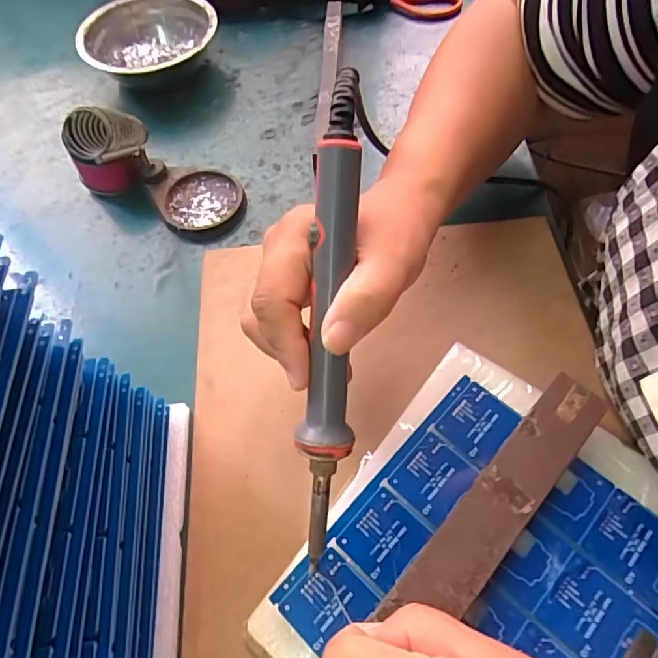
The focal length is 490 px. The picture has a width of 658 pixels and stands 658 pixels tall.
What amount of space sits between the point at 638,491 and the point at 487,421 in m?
0.086

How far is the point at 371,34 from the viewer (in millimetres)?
488

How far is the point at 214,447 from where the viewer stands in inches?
12.04

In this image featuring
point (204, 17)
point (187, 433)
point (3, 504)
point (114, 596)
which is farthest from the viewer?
point (204, 17)

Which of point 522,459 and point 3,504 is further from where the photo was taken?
point 522,459

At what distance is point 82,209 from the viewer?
16.24 inches

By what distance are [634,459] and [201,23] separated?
0.511m

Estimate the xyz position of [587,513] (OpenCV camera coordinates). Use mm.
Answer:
(133, 95, 253)

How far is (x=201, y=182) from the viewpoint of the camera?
16.20 inches

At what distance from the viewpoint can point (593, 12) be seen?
0.835ft

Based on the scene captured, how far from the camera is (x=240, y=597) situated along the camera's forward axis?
264mm

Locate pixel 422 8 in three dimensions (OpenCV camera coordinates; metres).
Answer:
(0.094, -0.322, 0.493)

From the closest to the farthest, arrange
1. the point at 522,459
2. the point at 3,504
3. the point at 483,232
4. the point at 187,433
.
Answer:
the point at 3,504
the point at 522,459
the point at 187,433
the point at 483,232

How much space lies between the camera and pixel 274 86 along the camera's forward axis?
467mm

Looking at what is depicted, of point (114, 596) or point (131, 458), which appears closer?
point (114, 596)

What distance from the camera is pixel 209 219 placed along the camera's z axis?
39.4 cm

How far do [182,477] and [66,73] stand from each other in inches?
17.27

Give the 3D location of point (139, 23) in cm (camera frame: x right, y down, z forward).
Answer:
(-18.7, -30.2, 48.5)

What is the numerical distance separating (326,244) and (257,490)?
0.162 m

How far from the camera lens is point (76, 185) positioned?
42.0 centimetres

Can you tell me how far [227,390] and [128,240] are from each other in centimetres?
16.1

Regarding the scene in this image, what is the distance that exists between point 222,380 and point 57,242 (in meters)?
0.195

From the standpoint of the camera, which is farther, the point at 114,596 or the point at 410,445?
the point at 410,445
